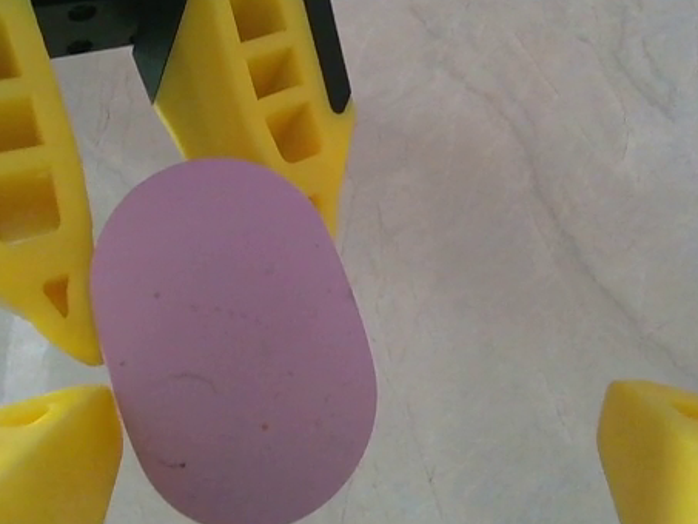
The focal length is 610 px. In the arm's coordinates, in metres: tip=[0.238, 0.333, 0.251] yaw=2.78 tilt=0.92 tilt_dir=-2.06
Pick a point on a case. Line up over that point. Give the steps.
Case: pixel (233, 364)
Where the gripper would land: (357, 418)
Offset right in the picture ~ -0.020 m
Offset up in the picture ~ 0.006 m
Picture right, in the arm's axes = (cos(yaw), sin(yaw)) = (cos(2.78), sin(2.78)) = (-0.935, 0.354)
Picture up, in the arm's axes = (-sin(yaw), cos(yaw)) = (-0.354, -0.935)
Move = offset right * picture right + offset up * picture up = -0.020 * (-0.935, 0.354) + 0.006 * (-0.354, -0.935) = (0.017, -0.013) m
Target = tip + move = (0.238, 0.333) + (0.017, -0.013) = (0.255, 0.320) m
Length of the move = sqrt(0.017**2 + (-0.013)**2) = 0.021 m
Lined up before moving (within 0.02 m)? 0.021 >= 0.02, so no
